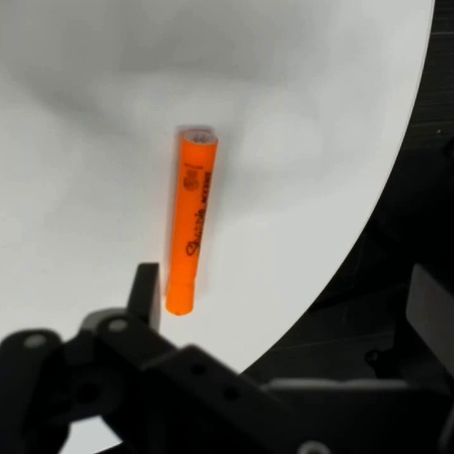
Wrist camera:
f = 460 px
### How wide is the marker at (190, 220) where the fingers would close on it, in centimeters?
~1.7 cm

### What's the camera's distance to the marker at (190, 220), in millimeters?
~238 mm

